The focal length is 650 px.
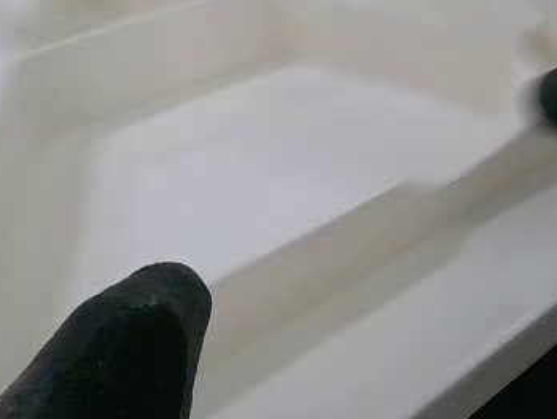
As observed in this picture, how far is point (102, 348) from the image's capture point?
0.073 m

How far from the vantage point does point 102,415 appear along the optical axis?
0.228 feet

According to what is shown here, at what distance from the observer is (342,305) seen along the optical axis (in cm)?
18.7

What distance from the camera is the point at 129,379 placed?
0.242 feet

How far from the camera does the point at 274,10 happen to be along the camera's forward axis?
27.4cm

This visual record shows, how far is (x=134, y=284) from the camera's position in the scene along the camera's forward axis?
0.088 meters

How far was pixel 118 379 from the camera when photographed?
7.2cm

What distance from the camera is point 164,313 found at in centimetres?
8.4
